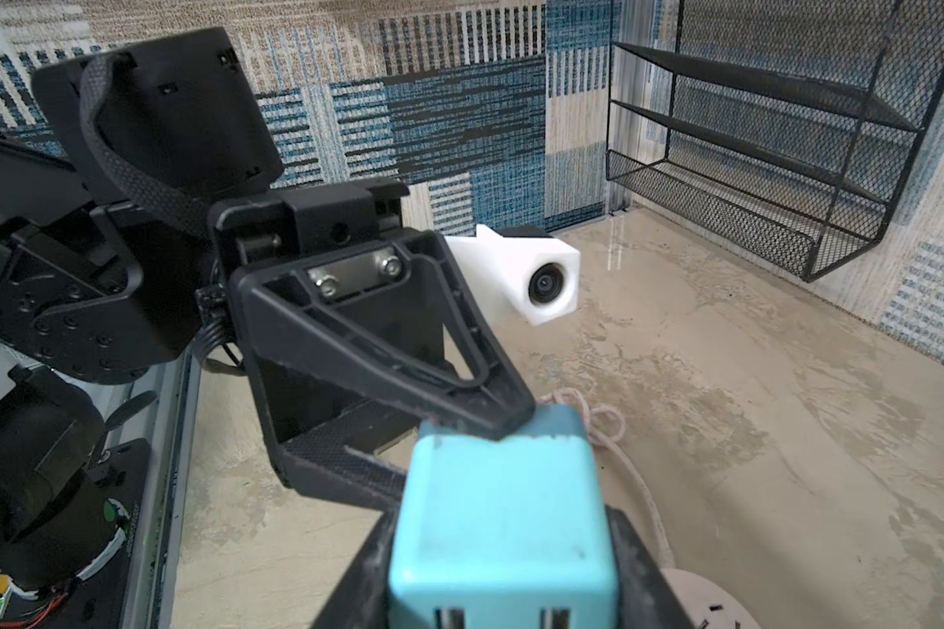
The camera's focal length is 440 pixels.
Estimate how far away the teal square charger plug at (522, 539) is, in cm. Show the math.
Actual span ~ 3.8 cm
Endpoints: (394, 539), (610, 539)
Apparent span = 610 - 394 = 216 px
Depth = focal length * actual span / apparent span = 440 * 3.8 / 216 = 7.7 cm
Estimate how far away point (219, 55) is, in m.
0.17
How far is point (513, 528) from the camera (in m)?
0.08
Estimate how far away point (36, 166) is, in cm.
19.8
